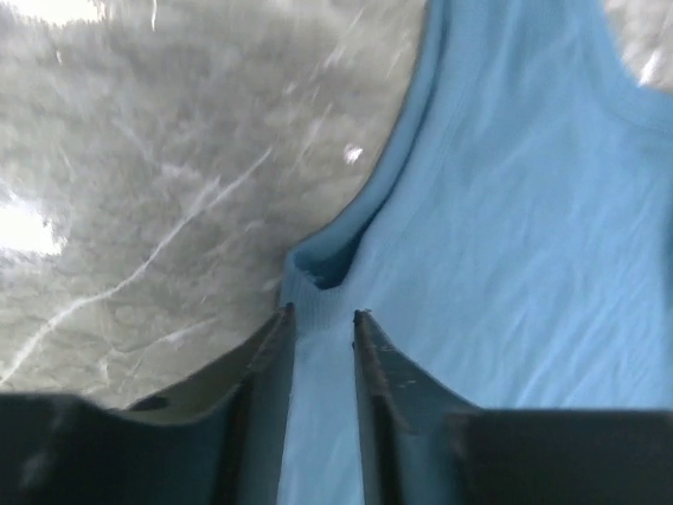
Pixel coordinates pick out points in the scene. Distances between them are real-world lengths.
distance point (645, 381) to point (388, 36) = 32.9 cm.
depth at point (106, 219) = 16.2 cm.
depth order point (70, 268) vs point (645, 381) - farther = Point (645, 381).
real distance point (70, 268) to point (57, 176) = 3.3 cm.
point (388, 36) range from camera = 17.7 cm.
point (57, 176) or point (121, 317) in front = Point (57, 176).
